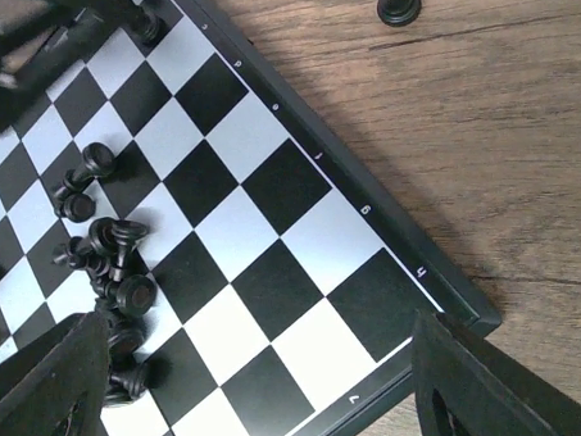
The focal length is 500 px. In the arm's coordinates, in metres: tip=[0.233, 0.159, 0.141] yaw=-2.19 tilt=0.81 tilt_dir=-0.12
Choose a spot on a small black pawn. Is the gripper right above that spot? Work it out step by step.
Small black pawn: pixel (399, 3)
Where the gripper would land: (390, 317)
Gap right in the picture ≈ 0.013 m
Gap up in the picture ≈ 0.132 m
Picture right, in the arm's axes = (cos(yaw), sin(yaw)) = (cos(-2.19), sin(-2.19)) = (-0.580, -0.814)
Picture up, in the arm's axes = (-sin(yaw), cos(yaw)) = (0.814, -0.580)
Move = gap right · picture right + gap up · picture up = 0.013 · (-0.580, -0.814) + 0.132 · (0.814, -0.580) = (0.100, -0.087) m
New position = tip + move = (0.233, 0.159) + (0.100, -0.087) = (0.333, 0.072) m
Length of the move = √(0.100² + (-0.087)²) = 0.133 m
Lined up (within 0.02 m)? 0.133 ≥ 0.02, so no
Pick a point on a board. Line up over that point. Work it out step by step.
Board: pixel (294, 272)
Where the gripper would land: (390, 317)
Gap right in the picture ≈ -0.039 m
Gap up in the picture ≈ 0.018 m
Picture right, in the arm's axes = (cos(yaw), sin(yaw)) = (cos(-2.19), sin(-2.19)) = (-0.580, -0.814)
Picture up, in the arm's axes = (-sin(yaw), cos(yaw)) = (0.814, -0.580)
Move = gap right · picture right + gap up · picture up = -0.039 · (-0.580, -0.814) + 0.018 · (0.814, -0.580) = (0.037, 0.021) m
New position = tip + move = (0.233, 0.159) + (0.037, 0.021) = (0.270, 0.180) m
Length of the move = √(0.037² + 0.021²) = 0.043 m
Lined up before the move (within 0.02 m)? 0.043 ≥ 0.02, so no
